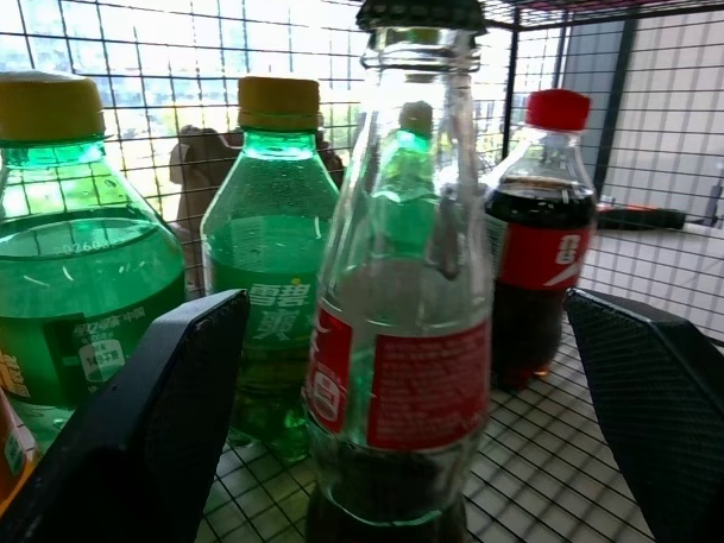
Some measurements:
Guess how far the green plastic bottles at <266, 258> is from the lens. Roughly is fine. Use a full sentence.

The distance from the camera to the green plastic bottles at <266, 258> is 7 inches.

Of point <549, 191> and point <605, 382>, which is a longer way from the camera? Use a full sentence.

Of point <549, 191> and point <605, 382>, the more remote from the camera is point <549, 191>.

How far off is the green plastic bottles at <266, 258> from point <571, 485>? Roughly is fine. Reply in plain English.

Straight-line distance, point <571, 485> to the green plastic bottles at <266, 258>: 6 inches.

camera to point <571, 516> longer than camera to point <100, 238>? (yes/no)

yes

